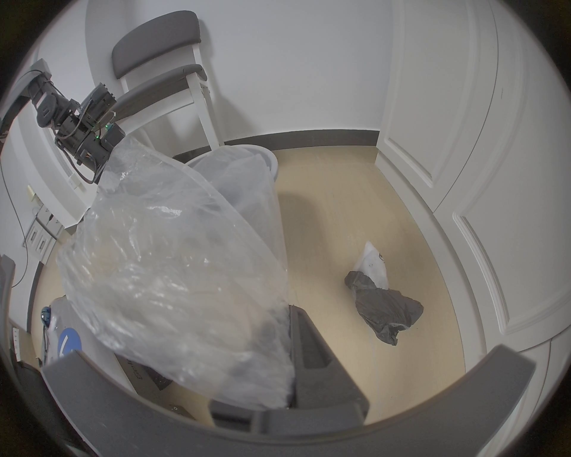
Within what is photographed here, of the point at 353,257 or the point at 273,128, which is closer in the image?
the point at 353,257

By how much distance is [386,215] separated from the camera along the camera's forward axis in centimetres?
44.3

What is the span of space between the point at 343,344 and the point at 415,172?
507mm

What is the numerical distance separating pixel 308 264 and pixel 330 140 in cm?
70.7

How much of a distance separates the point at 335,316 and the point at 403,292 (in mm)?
182

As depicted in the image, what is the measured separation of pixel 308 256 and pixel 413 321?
0.267 meters

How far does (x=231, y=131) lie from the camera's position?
0.683m

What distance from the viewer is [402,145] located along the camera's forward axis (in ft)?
1.304

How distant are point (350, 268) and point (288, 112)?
0.726 metres

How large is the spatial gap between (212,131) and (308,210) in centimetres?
36.3

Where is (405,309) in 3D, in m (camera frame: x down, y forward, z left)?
(0.127, 0.186, -0.191)

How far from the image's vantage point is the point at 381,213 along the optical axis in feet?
1.474

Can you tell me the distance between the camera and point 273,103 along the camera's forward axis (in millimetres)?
588

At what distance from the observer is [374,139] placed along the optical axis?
28.52 inches

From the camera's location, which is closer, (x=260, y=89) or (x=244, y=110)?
(x=260, y=89)

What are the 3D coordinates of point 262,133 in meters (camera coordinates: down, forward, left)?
(-0.493, 0.707, 0.116)

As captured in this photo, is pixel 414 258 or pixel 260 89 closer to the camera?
pixel 414 258

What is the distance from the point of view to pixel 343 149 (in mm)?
741

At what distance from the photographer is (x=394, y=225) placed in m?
0.417

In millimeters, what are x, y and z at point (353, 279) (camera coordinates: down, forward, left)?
(105, 297, -143)

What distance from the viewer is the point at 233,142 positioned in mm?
725

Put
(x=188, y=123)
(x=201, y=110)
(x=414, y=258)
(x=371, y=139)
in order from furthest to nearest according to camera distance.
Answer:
(x=371, y=139), (x=188, y=123), (x=414, y=258), (x=201, y=110)

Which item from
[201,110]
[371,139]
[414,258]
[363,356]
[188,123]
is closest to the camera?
[363,356]
